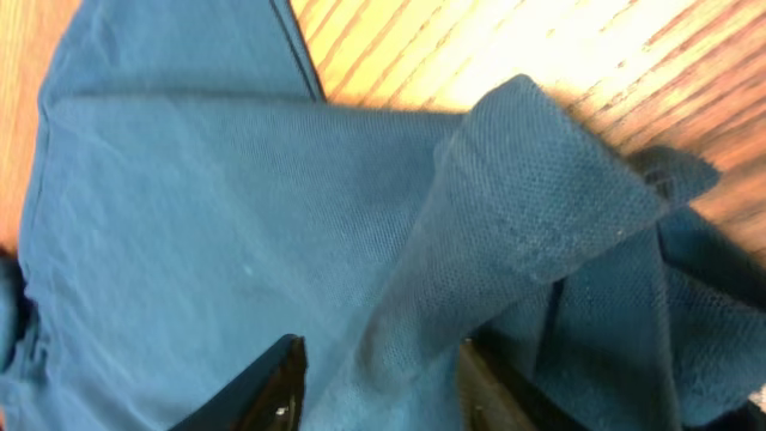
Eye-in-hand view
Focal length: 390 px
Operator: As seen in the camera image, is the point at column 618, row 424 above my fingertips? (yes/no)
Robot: no
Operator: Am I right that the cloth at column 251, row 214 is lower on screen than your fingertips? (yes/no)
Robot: no
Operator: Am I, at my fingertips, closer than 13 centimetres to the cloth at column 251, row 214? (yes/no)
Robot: yes
